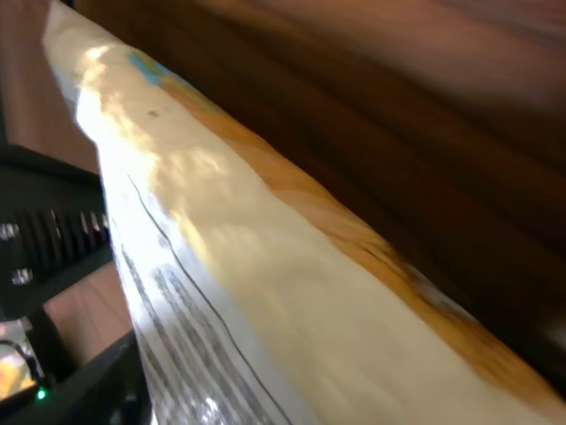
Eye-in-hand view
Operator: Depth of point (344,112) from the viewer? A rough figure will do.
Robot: 10 cm
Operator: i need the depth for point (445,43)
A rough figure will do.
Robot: 8 cm
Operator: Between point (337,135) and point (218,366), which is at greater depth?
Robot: Point (337,135)
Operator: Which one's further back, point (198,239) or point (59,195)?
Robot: Point (59,195)
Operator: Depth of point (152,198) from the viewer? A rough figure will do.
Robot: 9 cm
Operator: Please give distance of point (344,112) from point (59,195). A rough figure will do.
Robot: 13 cm
